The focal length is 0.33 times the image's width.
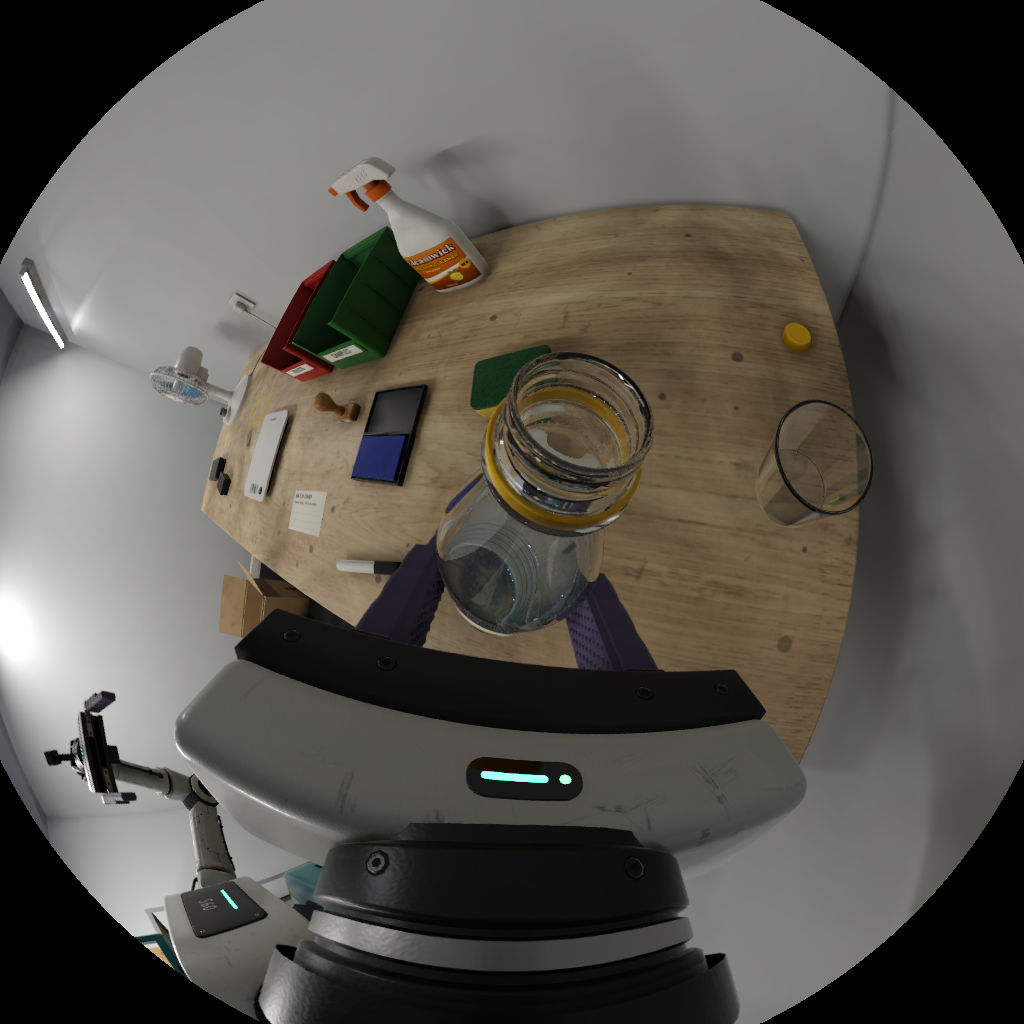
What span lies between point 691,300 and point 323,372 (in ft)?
2.210

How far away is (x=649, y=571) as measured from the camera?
0.281m

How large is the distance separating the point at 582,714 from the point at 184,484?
2.977m

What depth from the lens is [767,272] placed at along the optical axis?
25.8cm

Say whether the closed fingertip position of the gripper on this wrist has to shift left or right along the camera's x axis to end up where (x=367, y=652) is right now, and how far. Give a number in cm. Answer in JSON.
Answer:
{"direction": "left", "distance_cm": 3.0}

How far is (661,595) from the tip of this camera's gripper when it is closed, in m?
0.155

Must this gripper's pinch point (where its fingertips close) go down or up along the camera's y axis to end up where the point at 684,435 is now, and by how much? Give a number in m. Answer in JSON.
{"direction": "up", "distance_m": 0.093}

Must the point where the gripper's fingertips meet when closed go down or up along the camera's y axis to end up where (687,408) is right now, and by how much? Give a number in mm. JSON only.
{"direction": "up", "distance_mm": 121}

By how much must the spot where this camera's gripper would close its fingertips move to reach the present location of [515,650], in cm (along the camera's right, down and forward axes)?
(0.6, 11.6, 11.5)

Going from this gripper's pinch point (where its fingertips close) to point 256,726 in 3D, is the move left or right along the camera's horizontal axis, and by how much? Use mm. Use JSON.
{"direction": "left", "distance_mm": 41}

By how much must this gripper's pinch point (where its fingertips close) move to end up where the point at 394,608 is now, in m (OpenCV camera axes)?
(-0.035, 0.009, -0.104)

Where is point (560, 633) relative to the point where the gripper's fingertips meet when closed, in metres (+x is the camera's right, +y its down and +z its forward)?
(0.048, 0.092, 0.099)

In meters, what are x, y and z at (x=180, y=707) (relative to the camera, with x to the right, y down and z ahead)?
(-2.820, 1.663, 1.576)

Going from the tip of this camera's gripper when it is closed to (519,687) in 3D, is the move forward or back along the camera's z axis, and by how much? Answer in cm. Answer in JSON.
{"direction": "back", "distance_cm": 14.1}

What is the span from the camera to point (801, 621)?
0.208 m

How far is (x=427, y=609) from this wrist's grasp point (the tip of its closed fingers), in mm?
90

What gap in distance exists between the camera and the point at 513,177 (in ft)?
1.155

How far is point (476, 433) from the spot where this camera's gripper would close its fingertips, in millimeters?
223

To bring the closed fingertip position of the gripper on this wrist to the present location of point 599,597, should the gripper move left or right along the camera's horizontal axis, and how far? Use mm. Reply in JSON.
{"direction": "right", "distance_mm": 38}

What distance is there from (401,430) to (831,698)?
0.785m
